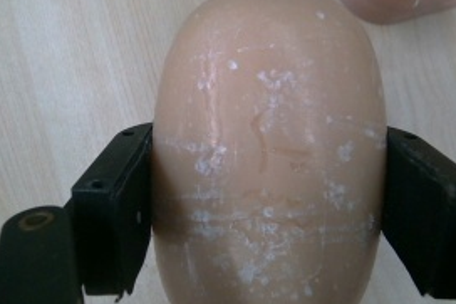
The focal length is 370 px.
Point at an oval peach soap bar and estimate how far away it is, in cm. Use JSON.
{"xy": [269, 155], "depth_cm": 6.7}
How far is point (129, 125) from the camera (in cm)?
15.6
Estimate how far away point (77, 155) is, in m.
0.155
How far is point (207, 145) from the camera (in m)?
0.069
